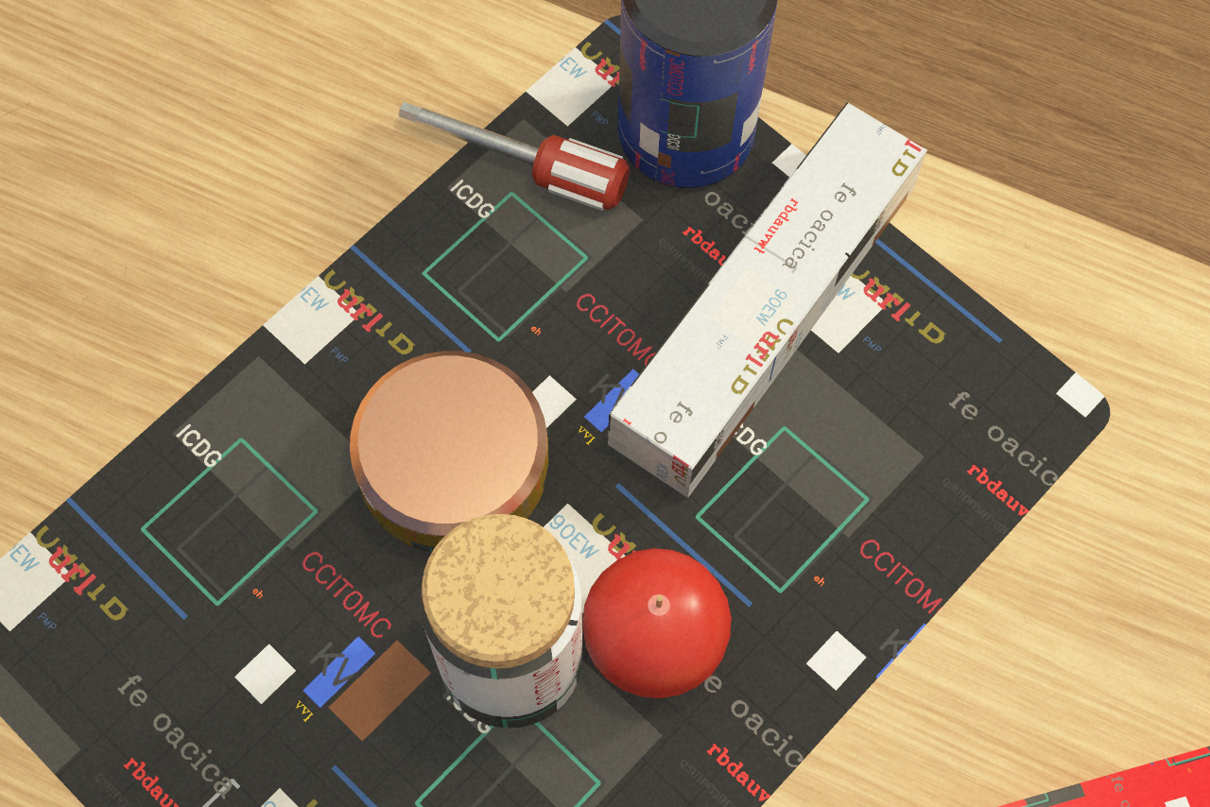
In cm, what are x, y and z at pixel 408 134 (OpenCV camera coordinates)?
(-9.5, -13.0, 85.8)

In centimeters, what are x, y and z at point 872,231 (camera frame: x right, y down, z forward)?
(12.1, -7.8, 80.9)

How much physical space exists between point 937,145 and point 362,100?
3.304 ft

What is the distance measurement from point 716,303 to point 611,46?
16.9 centimetres

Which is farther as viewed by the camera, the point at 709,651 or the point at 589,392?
the point at 589,392

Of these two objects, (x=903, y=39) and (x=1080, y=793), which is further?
(x=903, y=39)

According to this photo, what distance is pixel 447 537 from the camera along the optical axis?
26.03 inches

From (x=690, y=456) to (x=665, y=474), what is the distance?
0.099 ft

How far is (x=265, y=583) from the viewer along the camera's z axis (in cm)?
77.4

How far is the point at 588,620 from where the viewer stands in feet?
2.387

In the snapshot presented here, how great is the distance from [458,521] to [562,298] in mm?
132

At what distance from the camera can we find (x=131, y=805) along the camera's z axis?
0.739 m

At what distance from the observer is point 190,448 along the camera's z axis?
0.797 m

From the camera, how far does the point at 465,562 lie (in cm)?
65.7

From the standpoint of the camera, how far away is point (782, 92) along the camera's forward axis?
1.782 meters

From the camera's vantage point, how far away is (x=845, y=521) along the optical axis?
0.786 metres

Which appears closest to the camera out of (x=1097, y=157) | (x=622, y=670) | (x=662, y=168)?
(x=622, y=670)
